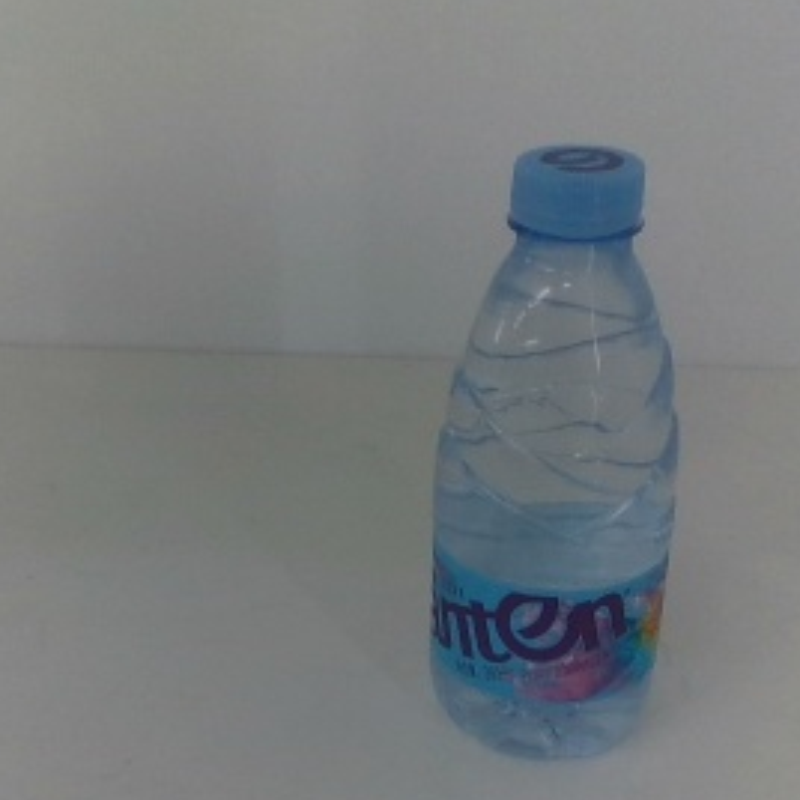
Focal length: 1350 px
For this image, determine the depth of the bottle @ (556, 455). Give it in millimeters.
339 millimeters
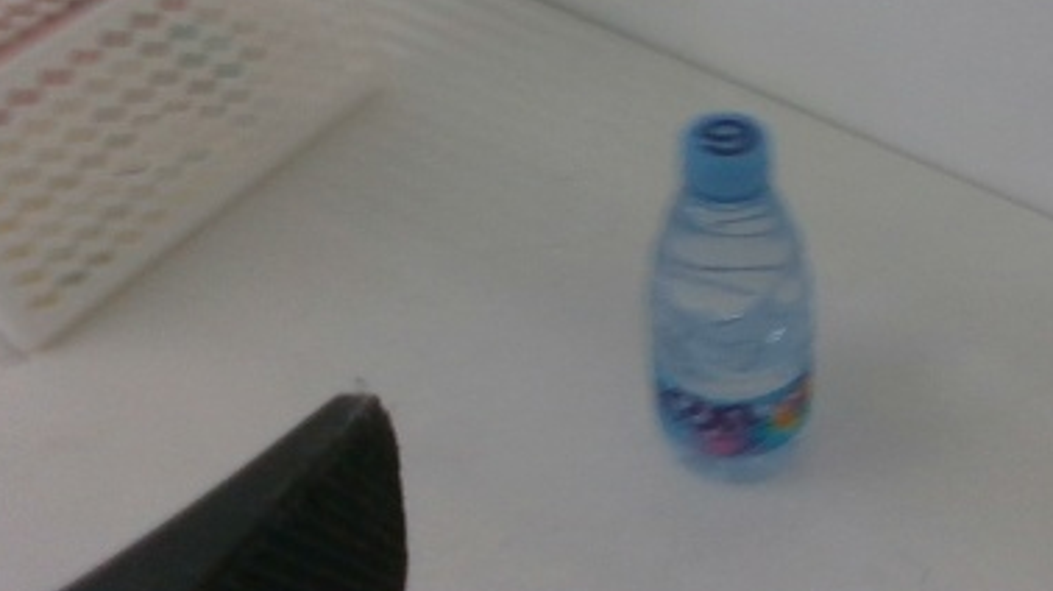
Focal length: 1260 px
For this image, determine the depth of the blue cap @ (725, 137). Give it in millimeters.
417 millimeters
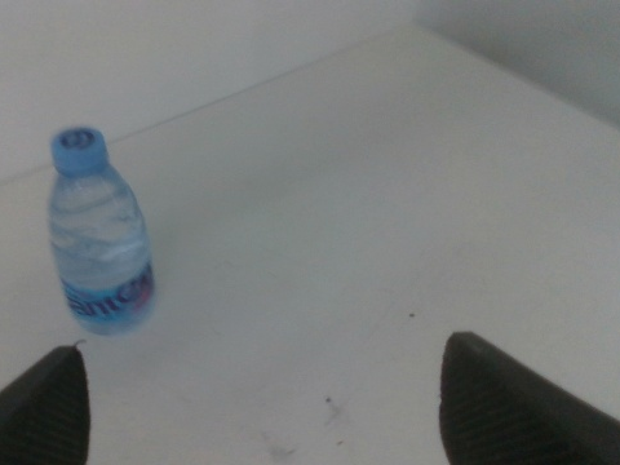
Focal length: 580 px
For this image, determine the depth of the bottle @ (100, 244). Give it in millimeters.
381 millimeters
